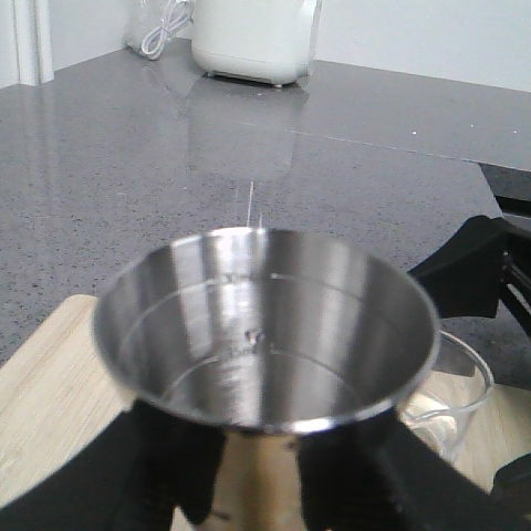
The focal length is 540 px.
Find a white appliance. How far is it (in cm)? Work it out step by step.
Pixel: (246, 39)
Edge pixels: (193, 43), (314, 43)
Apparent size = 314 - 193 = 121 px
Real size ≈ 20.6 cm
Depth = focal length × real size / apparent size = 540 × 20.6 / 121 = 91.9 cm
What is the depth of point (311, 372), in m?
0.129
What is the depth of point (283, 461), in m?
0.069
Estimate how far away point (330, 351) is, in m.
0.125
